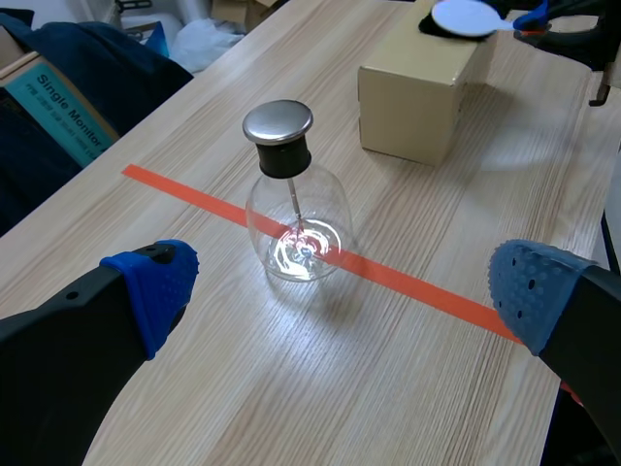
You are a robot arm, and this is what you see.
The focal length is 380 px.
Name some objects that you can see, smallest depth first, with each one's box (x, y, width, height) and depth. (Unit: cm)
clear glass bottle: [243, 100, 109, 182], 30.5 cm
beige cardboard box: [358, 0, 137, 165], 36.7 cm
brown cardboard box: [0, 27, 118, 140], 51.5 cm
dark blue cloth: [0, 14, 192, 221], 59.3 cm
white plastic bag: [170, 18, 73, 55], 218.7 cm

